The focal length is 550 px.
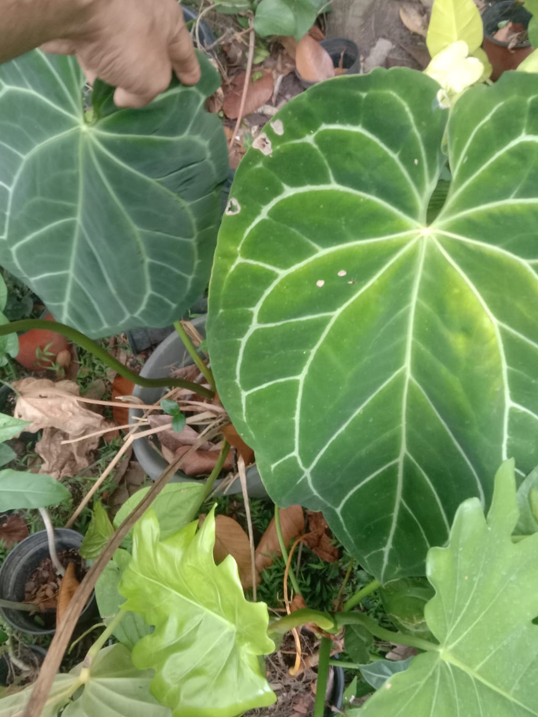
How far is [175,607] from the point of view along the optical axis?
71cm

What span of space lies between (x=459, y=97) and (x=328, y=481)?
0.44 metres

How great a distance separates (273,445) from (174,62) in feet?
1.59

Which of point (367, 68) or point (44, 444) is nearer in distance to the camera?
point (44, 444)

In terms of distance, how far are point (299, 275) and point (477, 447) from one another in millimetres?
276

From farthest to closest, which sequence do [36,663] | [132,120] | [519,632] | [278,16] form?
1. [278,16]
2. [36,663]
3. [132,120]
4. [519,632]

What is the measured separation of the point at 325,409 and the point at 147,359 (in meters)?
0.79

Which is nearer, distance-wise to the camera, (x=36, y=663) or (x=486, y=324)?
(x=486, y=324)

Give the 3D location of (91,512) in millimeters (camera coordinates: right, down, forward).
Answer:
(-418, 365, 1300)

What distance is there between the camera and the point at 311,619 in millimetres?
705

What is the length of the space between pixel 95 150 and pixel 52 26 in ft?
0.92

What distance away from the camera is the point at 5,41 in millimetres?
452

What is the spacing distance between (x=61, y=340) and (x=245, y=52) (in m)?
0.99

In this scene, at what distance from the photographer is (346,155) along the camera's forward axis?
21.3 inches

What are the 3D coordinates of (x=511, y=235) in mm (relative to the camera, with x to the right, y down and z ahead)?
(235, -119, 525)

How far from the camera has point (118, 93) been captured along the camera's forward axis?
2.20 ft

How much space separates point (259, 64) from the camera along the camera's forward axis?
63.5 inches

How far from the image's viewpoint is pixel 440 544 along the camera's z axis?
2.19 ft

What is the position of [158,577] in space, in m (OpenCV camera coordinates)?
(-0.14, 0.28, 0.70)

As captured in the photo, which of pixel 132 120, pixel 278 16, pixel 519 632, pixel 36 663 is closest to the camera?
pixel 519 632

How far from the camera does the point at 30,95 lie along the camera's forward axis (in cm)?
74

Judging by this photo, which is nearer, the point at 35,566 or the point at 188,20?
the point at 35,566

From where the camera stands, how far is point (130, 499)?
1.05 metres
